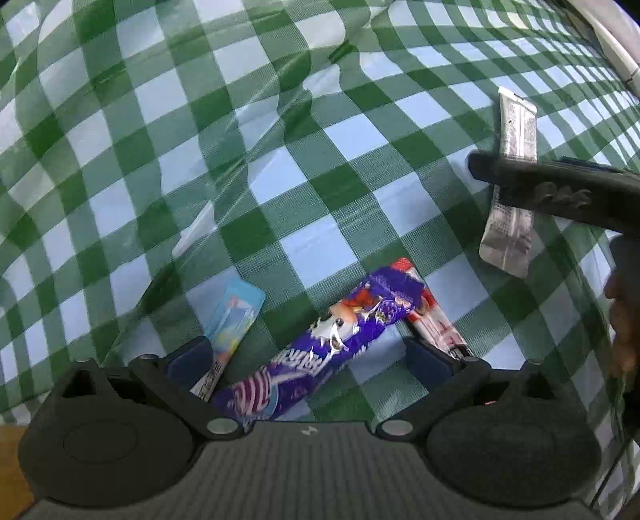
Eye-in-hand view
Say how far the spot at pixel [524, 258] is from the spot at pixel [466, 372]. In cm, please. around 10.7 centimetres
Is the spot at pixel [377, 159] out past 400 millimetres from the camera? no
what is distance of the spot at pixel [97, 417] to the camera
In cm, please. around 5.0 centimetres
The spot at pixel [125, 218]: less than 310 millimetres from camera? yes
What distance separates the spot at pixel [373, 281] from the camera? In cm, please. around 13.6 centimetres
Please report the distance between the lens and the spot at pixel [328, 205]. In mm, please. around 162 millimetres
